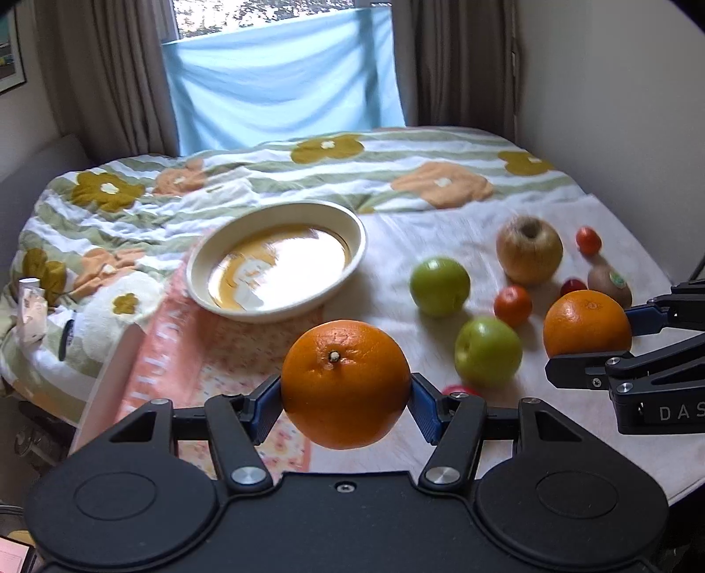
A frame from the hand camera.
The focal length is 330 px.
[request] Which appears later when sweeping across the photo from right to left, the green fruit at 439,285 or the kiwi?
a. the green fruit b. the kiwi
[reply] a
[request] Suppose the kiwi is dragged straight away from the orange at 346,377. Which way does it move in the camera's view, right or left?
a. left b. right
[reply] b
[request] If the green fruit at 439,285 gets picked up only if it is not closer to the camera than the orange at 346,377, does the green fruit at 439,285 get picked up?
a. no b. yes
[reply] b
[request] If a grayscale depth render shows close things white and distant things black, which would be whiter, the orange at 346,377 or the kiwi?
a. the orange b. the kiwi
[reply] a
